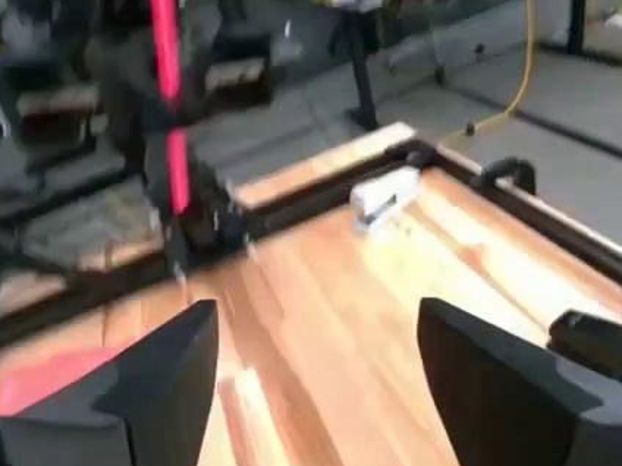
**What depth would a depth sensor at the camera report for point (527, 304)?**
About 0.5 m

**Could you estimate how far point (380, 40) is from the camera?**
About 3.6 m

**depth of point (455, 98)**
About 3.1 m

**Next, the distance between point (380, 40) and point (527, 304).**
About 3.5 m

**So which is further, point (572, 151) or point (71, 200)?**
Point (572, 151)

**How distant is point (71, 200) from point (602, 76)?**
About 3.0 m

**What's the depth of point (602, 76) in this frame?**
About 2.8 m

